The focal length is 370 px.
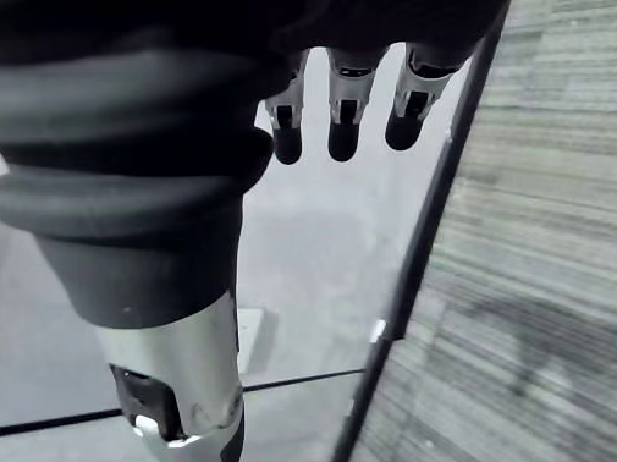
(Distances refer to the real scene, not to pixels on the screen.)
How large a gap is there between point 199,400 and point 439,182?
2.074 feet

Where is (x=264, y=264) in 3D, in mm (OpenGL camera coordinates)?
(-51, -39, -426)

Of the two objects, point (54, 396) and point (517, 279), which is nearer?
point (54, 396)

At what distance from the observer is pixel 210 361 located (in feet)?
0.228

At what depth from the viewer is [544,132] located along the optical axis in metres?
0.559

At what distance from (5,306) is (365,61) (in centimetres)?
29.5

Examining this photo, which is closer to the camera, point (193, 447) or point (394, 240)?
point (193, 447)

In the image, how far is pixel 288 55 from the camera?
0.202ft

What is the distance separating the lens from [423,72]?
0.121m

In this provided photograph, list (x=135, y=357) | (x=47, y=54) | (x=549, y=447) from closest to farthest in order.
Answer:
(x=47, y=54)
(x=135, y=357)
(x=549, y=447)

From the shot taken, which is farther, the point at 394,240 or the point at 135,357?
the point at 394,240

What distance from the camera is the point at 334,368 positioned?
577 millimetres

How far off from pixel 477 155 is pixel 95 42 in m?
0.660

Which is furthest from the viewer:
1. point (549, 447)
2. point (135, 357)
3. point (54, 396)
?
point (549, 447)

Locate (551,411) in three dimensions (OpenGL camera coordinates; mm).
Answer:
(318, -236, -499)

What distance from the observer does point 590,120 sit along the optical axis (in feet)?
1.711

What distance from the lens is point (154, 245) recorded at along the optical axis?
54 millimetres

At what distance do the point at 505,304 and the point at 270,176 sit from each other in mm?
401

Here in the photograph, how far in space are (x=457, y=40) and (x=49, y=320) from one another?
0.326 m

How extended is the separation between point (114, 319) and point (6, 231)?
260 mm

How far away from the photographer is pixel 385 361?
67.0 centimetres

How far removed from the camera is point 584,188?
0.515 metres

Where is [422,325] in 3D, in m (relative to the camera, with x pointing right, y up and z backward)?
(0.192, -0.160, -0.634)
